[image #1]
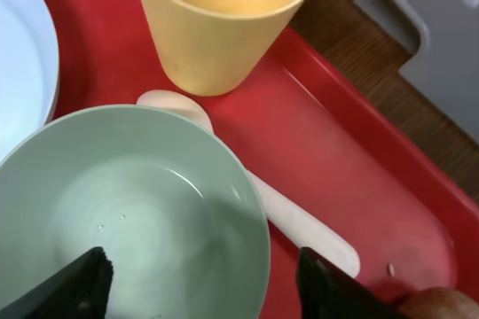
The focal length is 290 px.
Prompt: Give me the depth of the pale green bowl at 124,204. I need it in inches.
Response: Roughly 6.2 inches

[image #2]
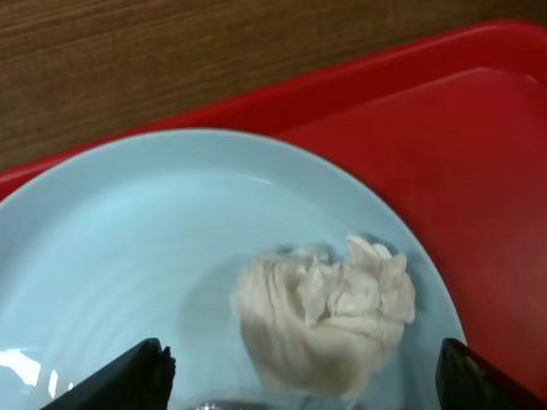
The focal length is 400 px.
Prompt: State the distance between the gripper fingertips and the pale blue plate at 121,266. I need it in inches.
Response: Roughly 3.6 inches

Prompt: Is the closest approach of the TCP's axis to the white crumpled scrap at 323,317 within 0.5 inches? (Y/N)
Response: N

